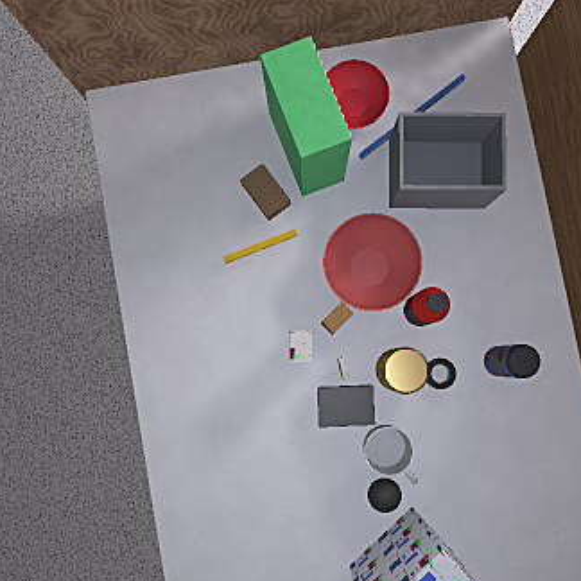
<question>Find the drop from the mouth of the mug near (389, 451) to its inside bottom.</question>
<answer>6.1 cm.</answer>
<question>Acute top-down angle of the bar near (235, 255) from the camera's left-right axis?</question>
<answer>21 degrees.</answer>
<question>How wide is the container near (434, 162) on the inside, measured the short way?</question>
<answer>11.2 cm.</answer>
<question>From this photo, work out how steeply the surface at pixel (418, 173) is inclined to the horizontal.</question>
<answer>0 degrees.</answer>
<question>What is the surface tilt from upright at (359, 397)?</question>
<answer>90 degrees.</answer>
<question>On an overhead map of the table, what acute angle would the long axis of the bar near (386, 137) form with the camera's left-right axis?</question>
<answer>38 degrees.</answer>
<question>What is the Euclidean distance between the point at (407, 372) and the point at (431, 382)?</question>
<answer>10.8 cm.</answer>
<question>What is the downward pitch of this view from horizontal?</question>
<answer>84 degrees.</answer>
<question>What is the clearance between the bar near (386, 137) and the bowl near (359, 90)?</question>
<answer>2.8 cm.</answer>
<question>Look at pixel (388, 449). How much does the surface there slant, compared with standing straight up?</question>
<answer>90 degrees.</answer>
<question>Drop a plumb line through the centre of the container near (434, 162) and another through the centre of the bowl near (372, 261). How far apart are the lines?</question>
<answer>20.6 cm.</answer>
